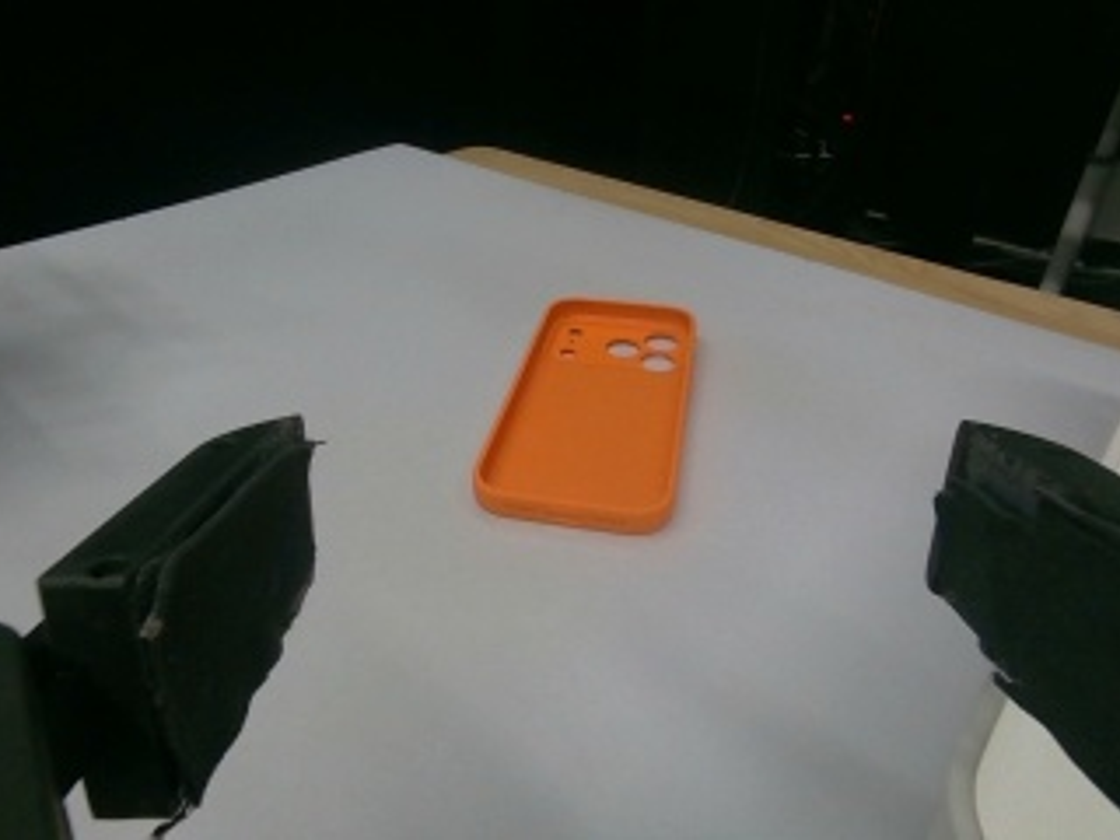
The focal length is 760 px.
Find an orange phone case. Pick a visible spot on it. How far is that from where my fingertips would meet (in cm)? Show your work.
Where the fingertips would meet: pixel (604, 463), depth ≈ 11.2 cm
Orange phone case: pixel (579, 460), depth ≈ 30.2 cm
Forward = object depth − fingertip depth = 30.2 − 11.2 = 19.0 cm
Right of the fingertips ≈ 0.5 cm
Down from the fingertips ≈ 1.0 cm
Straight-line distance = √(forward² + right² + down²) = √(19.0² + 0.5² + 1.0²) = 19.0 cm
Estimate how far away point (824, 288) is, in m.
0.429
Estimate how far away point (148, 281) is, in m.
0.446
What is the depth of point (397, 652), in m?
0.228
